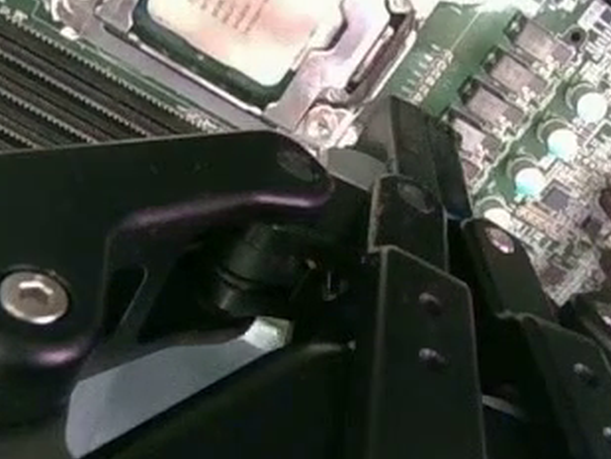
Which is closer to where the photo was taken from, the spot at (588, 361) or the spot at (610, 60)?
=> the spot at (588, 361)
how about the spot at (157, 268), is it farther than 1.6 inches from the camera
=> yes
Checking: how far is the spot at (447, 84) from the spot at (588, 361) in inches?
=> ~5.0 inches
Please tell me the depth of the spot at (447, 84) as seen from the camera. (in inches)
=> ~8.3 inches
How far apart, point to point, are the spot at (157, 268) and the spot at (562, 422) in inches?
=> ~2.0 inches
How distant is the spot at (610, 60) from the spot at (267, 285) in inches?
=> ~5.4 inches
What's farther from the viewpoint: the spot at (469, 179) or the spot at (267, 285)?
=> the spot at (469, 179)
